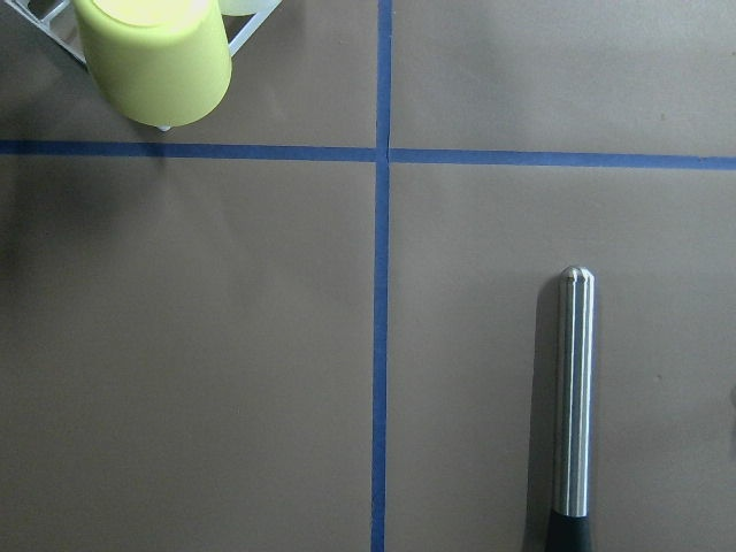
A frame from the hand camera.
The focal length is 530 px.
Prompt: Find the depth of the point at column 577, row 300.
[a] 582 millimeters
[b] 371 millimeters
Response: [b]

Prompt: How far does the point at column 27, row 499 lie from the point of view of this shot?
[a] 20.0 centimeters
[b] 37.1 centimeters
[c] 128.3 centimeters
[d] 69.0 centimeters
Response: [b]

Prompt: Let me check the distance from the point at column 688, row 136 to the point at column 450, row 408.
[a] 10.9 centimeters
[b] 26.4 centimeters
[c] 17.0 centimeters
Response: [b]

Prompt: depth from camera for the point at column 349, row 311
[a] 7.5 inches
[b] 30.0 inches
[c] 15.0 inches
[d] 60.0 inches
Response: [c]

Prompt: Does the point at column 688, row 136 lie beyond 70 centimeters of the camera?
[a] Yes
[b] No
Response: [b]

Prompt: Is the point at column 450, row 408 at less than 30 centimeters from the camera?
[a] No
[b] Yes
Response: [a]

